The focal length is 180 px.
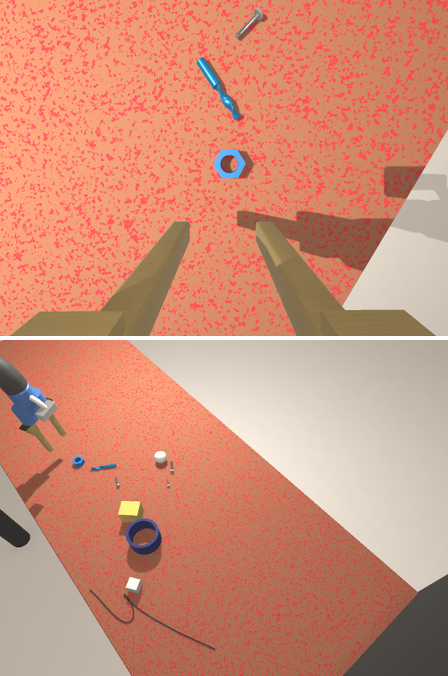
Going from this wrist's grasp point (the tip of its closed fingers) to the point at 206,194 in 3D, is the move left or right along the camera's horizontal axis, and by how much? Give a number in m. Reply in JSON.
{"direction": "left", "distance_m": 0.021}

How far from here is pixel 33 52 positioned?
227 millimetres

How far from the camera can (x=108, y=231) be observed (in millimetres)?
233

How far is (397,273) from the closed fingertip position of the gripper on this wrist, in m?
1.15

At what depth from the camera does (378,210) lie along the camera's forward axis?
21.7 centimetres

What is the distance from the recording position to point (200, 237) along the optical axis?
0.23m

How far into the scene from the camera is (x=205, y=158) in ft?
0.73

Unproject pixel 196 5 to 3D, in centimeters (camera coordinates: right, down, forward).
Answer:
(-3.3, -19.4, 21.6)

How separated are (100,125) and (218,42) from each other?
0.18 m

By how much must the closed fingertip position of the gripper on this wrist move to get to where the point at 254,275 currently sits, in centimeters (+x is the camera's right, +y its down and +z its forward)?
(4.0, 8.3, 7.9)

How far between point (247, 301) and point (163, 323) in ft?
0.37

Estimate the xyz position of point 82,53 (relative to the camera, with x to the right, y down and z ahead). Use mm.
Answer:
(-177, -143, 225)

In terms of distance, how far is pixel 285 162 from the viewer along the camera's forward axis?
8.63 inches

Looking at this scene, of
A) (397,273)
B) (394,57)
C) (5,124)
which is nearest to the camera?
(394,57)

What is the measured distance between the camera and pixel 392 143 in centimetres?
21.2

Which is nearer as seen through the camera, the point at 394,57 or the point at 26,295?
the point at 394,57

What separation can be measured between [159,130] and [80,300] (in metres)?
0.25

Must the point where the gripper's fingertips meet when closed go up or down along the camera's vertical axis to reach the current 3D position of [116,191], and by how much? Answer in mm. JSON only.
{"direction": "up", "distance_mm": 22}

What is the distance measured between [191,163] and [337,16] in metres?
0.24

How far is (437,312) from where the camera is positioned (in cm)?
83.7

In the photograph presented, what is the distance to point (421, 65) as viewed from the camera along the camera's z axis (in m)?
0.21

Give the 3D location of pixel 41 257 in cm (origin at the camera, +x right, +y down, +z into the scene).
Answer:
(-24.2, 11.8, 23.9)

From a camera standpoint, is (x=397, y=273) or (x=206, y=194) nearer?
(x=206, y=194)

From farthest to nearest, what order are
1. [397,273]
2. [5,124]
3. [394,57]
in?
[397,273] > [5,124] > [394,57]

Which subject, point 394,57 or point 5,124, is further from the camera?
point 5,124

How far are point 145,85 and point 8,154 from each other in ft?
0.66

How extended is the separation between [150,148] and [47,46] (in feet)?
0.60
